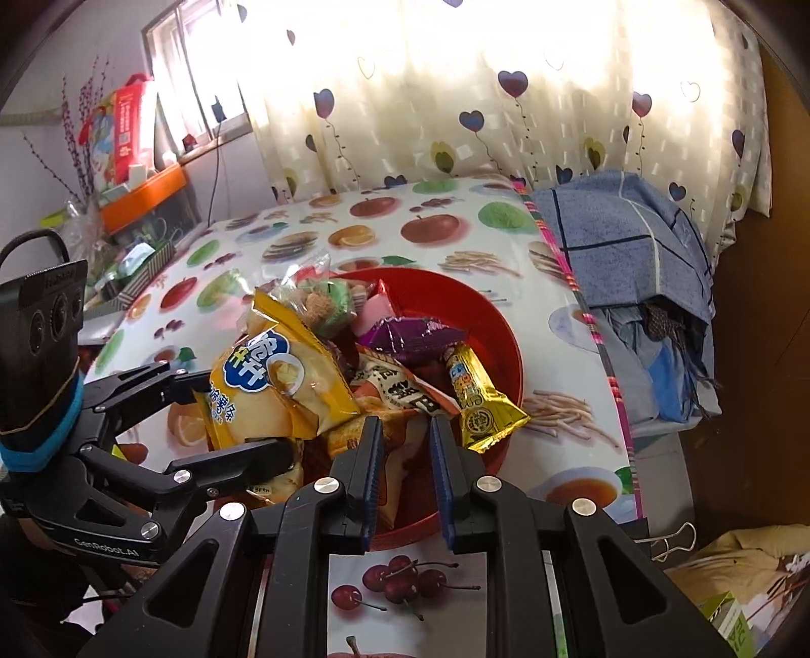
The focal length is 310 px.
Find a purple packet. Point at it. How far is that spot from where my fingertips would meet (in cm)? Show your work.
Where the fingertips would meet: at (406, 429), depth ~ 12.9 cm
Purple packet: at (414, 341), depth ~ 19.7 cm
Ahead = object depth - fingertip depth = 19.7 - 12.9 = 6.8 cm
Right of the fingertips ~ 0.6 cm
Down from the fingertips ~ -3.8 cm
Distance = sqrt(ahead**2 + right**2 + down**2) = sqrt(6.8**2 + 0.6**2 + (-3.8)**2) = 7.8 cm
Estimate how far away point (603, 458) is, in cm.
17.2
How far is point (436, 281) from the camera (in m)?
0.243
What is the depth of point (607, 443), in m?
0.178
